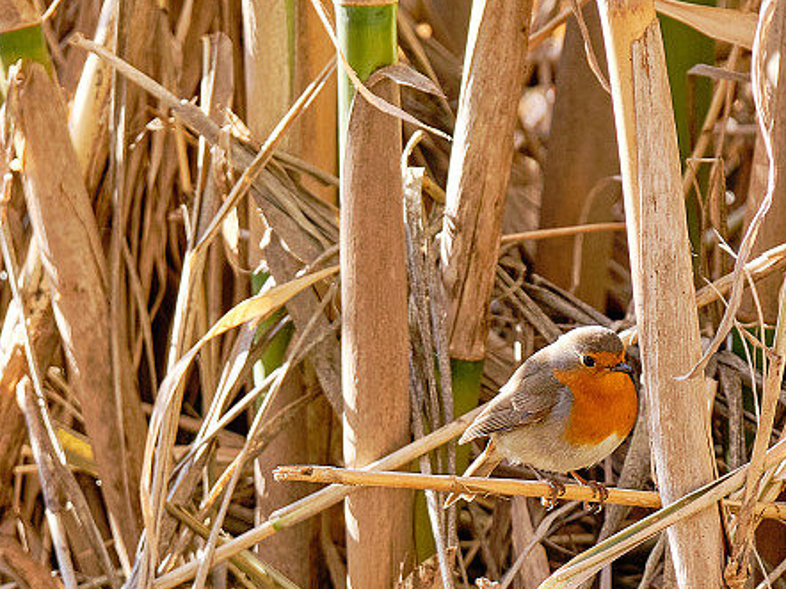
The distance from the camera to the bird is 1.35 meters.
